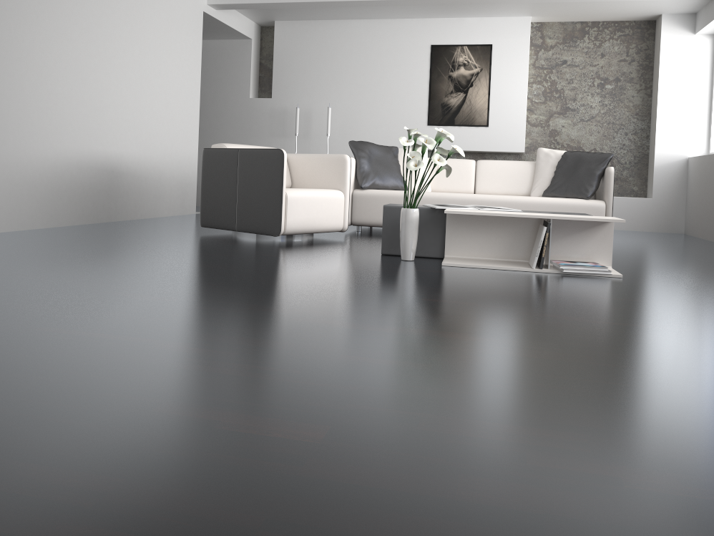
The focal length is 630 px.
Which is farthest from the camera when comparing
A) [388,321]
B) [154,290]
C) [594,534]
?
[154,290]

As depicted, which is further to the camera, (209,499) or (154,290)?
(154,290)

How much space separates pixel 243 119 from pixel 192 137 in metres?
1.58

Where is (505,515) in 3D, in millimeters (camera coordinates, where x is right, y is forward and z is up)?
(215, 963, -355)

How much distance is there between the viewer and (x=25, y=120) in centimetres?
440

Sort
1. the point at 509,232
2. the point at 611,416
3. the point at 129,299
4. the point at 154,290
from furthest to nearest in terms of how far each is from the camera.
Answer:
the point at 509,232 → the point at 154,290 → the point at 129,299 → the point at 611,416

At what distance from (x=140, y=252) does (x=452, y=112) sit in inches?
198

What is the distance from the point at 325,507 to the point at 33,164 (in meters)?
4.40

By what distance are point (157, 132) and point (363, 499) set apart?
5.71m

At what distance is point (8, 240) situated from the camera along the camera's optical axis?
154 inches

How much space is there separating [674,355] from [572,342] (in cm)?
28

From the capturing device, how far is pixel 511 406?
1.41 meters

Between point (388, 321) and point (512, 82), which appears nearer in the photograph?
point (388, 321)

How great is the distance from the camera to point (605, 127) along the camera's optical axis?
750 cm

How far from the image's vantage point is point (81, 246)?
3.77 meters

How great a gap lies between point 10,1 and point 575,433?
4526 mm

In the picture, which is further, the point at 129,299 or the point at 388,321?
the point at 129,299

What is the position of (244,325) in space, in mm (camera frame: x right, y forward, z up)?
(-354, 2012, -179)

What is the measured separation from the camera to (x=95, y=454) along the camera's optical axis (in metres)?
1.09

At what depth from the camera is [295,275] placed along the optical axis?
303cm

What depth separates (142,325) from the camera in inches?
76.9

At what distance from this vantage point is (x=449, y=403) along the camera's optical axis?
1.41 m

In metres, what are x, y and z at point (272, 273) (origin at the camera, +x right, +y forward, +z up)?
(-0.41, 3.09, -0.02)
